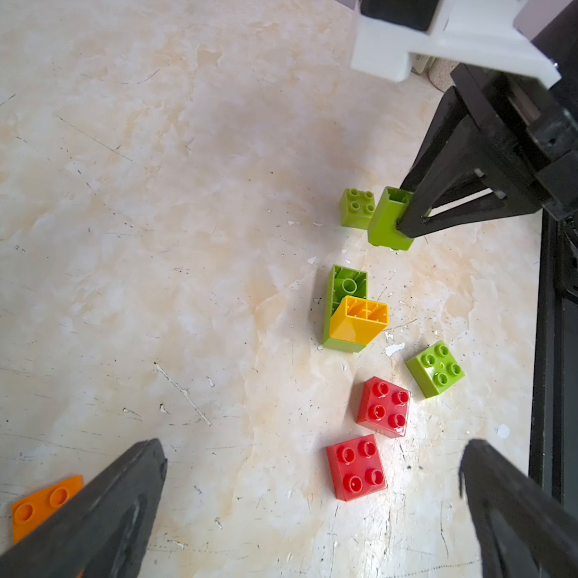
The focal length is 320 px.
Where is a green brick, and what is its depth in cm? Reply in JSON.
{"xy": [436, 372], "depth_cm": 26.1}
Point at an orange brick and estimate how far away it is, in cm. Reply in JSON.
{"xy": [38, 506], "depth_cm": 17.8}
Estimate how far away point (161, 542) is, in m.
0.19
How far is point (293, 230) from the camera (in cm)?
31.6
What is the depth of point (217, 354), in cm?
24.7
